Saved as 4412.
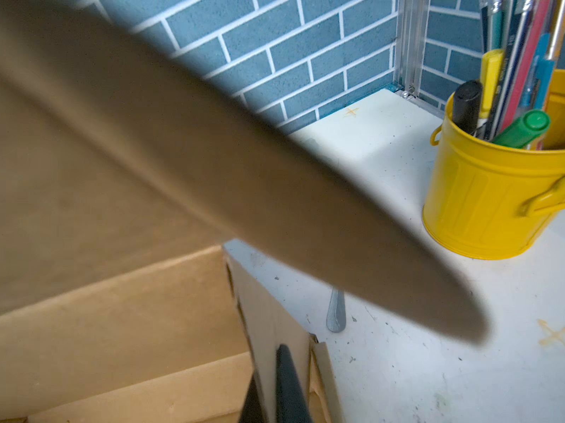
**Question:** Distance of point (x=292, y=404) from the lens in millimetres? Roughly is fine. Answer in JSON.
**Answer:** {"result_mm": 64}

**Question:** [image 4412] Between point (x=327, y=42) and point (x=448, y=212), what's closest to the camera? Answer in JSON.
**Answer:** {"result": "point (x=448, y=212)"}

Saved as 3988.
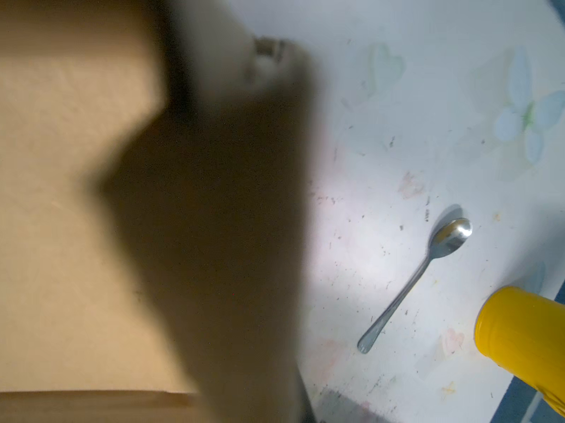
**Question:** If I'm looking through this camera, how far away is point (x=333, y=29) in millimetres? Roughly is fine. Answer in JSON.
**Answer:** {"result_mm": 193}

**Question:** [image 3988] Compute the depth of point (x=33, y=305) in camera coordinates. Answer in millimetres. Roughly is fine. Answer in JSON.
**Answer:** {"result_mm": 147}

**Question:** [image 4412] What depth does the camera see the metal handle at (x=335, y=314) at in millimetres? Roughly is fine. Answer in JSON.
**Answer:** {"result_mm": 235}

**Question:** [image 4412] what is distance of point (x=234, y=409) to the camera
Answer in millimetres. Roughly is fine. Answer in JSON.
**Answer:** {"result_mm": 202}

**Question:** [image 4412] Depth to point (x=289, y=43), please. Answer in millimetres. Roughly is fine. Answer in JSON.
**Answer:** {"result_mm": 398}

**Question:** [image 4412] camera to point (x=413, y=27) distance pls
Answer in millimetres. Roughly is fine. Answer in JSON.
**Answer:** {"result_mm": 428}

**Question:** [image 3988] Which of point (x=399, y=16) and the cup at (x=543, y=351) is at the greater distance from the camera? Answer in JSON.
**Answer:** {"result": "cup at (x=543, y=351)"}

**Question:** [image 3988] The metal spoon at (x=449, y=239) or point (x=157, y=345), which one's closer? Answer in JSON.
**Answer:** {"result": "point (x=157, y=345)"}

